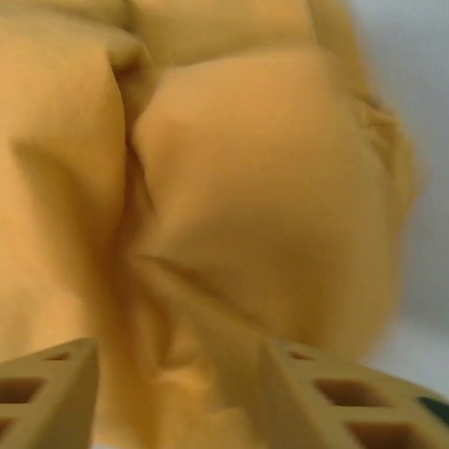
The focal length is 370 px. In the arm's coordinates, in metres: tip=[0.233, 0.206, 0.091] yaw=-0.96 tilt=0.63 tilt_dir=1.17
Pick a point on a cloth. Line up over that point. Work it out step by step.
Cloth: pixel (172, 181)
Spot straight below the gripper: (203, 337)
Offset right in the image: about -0.008 m
Offset up in the image: about 0.047 m
Image right, in the arm's axes = (cos(yaw), sin(yaw)) = (cos(-0.96), sin(-0.96)) = (0.574, -0.819)
Image up, in the arm's axes = (-sin(yaw), cos(yaw)) = (0.819, 0.574)
Move = offset right * image right + offset up * image up = -0.008 * (0.574, -0.819) + 0.047 * (0.819, 0.574) = (0.034, 0.034) m
New position = tip + move = (0.233, 0.206) + (0.034, 0.034) = (0.267, 0.240) m
Distance to move = sqrt(0.034^2 + 0.034^2) = 0.048 m
Already lined up (within 0.02 m)? 0.048 >= 0.02, so no
